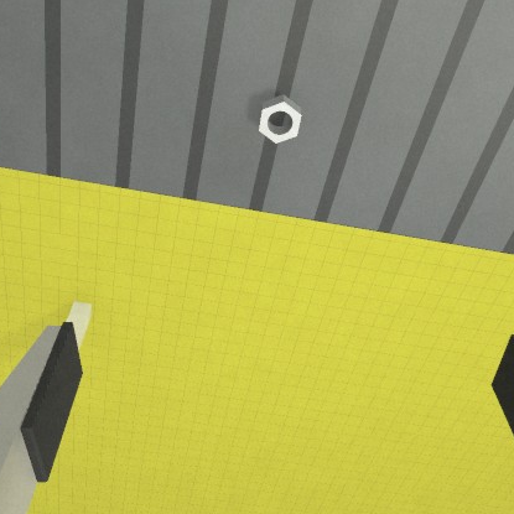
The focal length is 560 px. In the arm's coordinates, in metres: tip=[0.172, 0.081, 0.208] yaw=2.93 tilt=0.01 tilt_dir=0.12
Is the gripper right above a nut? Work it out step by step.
Nut: pixel (284, 130)
Where the gripper would land: (273, 89)
Error right in the picture ≈ 0.006 m
Error up in the picture ≈ -0.019 m
Picture right, in the arm's axes = (cos(yaw), sin(yaw)) = (cos(2.93), sin(2.93)) = (-0.978, 0.210)
Picture up, in the arm's axes = (-sin(yaw), cos(yaw)) = (-0.210, -0.978)
Move = error right × picture right + error up × picture up = 0.006 × (-0.978, 0.210) + (-0.019) × (-0.210, -0.978) = (-0.002, 0.020) m
Goal = tip + move = (0.172, 0.081) + (-0.002, 0.020) = (0.170, 0.101) m
Length of the move = √((-0.002)² + 0.020²) = 0.02010 m
Lined up (within 0.02 m)? 0.02010 ≥ 0.02, so no
